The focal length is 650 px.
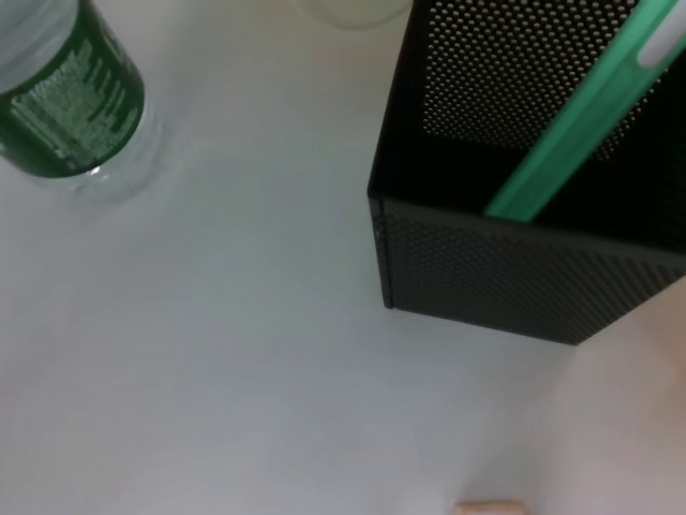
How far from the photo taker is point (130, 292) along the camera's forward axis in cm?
25.0

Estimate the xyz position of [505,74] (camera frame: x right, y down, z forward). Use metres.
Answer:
(0.050, -0.059, 0.209)

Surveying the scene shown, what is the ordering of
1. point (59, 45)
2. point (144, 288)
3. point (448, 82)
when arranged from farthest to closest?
point (144, 288)
point (448, 82)
point (59, 45)

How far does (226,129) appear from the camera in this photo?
0.270 m

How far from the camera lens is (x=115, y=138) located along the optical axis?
0.232 m

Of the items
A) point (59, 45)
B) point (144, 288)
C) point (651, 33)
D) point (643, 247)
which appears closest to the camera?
point (643, 247)

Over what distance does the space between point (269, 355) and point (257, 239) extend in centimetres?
4.6

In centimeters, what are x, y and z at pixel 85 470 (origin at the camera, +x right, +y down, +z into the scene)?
(-9.3, 7.4, 23.0)

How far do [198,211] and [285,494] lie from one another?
112mm

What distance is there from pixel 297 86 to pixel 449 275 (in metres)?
0.130

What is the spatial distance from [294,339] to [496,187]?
9.6 centimetres

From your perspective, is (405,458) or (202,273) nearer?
(405,458)

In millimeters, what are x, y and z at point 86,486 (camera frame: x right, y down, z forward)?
(-92, 79, 228)

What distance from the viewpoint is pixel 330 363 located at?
0.772 feet

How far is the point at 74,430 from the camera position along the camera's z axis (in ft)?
0.769

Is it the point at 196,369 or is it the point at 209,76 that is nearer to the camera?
the point at 196,369

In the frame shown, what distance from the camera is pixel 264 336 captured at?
24.0 cm

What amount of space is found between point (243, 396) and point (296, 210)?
74 millimetres

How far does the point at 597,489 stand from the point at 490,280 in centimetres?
9.1

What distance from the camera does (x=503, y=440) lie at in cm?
22.3

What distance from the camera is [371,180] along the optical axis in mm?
139

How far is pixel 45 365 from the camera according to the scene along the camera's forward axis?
0.797 ft

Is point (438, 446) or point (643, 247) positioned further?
point (438, 446)
